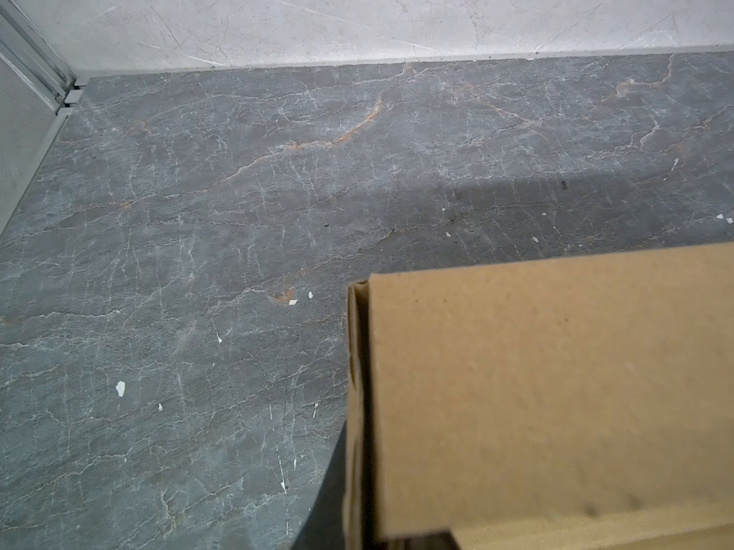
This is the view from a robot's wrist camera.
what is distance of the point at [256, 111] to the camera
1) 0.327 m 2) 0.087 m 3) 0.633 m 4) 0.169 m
1)
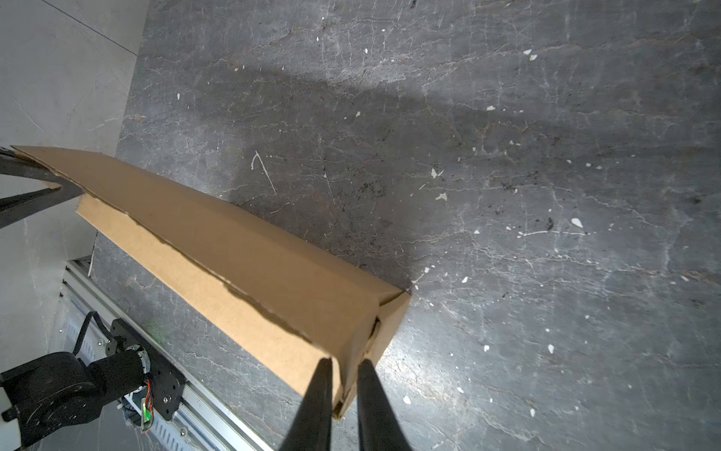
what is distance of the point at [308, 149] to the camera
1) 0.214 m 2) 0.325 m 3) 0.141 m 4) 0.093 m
2)
